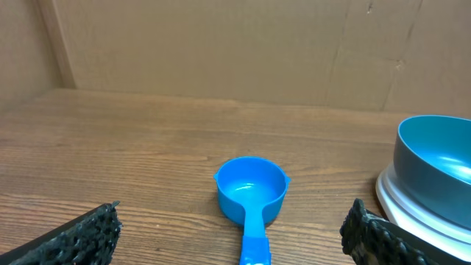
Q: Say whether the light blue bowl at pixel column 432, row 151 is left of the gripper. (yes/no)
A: No.
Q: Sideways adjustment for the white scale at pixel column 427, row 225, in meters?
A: Right 0.213 meters.
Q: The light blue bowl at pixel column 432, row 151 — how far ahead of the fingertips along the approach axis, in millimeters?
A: 223 millimeters.
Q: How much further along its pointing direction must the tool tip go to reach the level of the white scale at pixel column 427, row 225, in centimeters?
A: 12.0 centimeters.
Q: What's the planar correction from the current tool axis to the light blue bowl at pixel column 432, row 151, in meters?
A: Right 0.281 meters, down 0.101 meters.
